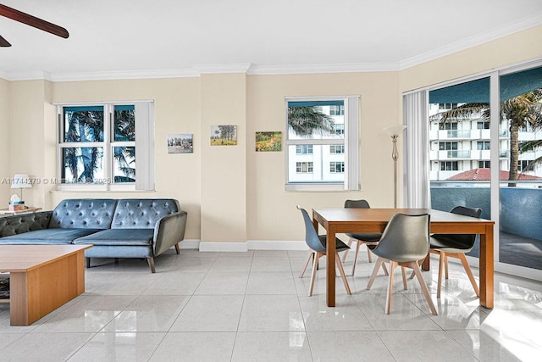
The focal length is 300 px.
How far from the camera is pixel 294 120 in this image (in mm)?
4902

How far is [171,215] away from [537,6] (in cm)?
479

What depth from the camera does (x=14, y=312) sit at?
90.5 inches

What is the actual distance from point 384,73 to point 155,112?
147 inches

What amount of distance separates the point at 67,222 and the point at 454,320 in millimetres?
4962

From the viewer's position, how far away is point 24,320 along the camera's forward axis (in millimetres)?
2297

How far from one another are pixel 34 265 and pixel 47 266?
21cm

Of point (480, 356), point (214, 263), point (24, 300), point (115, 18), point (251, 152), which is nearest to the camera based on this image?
point (480, 356)

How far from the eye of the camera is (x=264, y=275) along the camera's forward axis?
351 cm

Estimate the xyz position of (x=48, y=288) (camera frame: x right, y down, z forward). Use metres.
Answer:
(-1.90, 0.92, 2.53)

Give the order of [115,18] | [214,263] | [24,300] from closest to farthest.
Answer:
[24,300] → [115,18] → [214,263]

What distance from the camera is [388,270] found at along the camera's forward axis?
3.66 m

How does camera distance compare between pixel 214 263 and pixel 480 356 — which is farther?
pixel 214 263

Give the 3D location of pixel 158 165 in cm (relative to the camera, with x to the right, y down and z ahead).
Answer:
(-184, -25, 486)

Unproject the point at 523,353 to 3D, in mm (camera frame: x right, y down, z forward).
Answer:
(1657, 1127, 1941)

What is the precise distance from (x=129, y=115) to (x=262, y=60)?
2.46 m

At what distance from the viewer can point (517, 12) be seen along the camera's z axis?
3.21 meters

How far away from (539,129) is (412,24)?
1.91m

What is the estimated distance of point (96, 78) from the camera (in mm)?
4930

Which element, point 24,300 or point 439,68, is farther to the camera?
point 439,68

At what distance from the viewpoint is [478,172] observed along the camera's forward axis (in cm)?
392

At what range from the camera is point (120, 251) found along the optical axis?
3.63m
